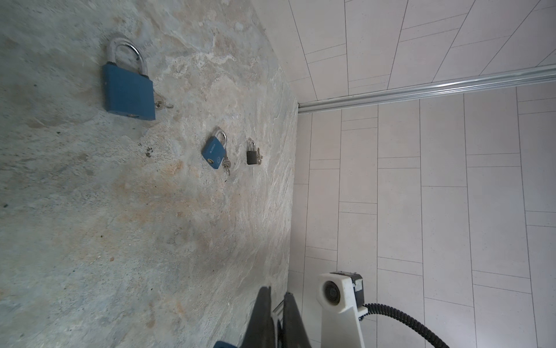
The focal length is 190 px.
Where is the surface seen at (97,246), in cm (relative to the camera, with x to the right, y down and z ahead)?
(-16.1, 5.3, 18.3)

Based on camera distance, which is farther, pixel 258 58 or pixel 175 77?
pixel 258 58

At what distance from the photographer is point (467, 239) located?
1.946 feet

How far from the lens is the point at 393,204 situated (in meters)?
0.684

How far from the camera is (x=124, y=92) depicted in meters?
0.189

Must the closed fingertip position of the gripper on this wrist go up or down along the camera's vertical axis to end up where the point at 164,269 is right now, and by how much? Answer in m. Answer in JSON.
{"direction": "down", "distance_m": 0.049}

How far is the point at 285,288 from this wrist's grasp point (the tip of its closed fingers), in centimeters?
67.0

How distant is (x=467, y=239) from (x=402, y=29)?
1.967ft

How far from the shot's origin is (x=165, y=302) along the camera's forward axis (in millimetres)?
250

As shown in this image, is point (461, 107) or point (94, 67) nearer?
point (94, 67)

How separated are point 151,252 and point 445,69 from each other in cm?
88.8

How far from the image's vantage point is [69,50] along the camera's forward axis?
164mm

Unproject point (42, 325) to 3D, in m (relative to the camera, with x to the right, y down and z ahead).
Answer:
(-0.176, 0.101, 0.150)

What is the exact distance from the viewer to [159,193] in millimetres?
240

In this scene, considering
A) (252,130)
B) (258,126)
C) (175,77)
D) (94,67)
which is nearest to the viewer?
(94,67)

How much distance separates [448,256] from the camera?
605 millimetres

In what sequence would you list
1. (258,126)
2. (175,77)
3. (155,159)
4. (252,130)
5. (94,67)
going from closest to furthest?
(94,67) < (155,159) < (175,77) < (252,130) < (258,126)

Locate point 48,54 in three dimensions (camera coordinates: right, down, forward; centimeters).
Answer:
(-17.2, -9.6, 15.2)

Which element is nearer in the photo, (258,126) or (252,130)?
(252,130)

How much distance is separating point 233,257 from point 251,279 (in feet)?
0.350

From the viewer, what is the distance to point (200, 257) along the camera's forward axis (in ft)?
1.007

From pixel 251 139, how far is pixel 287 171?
0.274m

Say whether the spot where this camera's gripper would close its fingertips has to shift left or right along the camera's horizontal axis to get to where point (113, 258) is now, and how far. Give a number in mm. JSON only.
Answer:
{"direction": "left", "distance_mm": 155}

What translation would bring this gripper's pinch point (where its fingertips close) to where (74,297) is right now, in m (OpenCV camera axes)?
(-0.167, 0.039, 0.074)

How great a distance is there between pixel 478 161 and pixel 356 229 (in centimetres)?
42.0

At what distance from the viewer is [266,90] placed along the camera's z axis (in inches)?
20.48

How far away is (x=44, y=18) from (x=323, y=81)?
0.715m
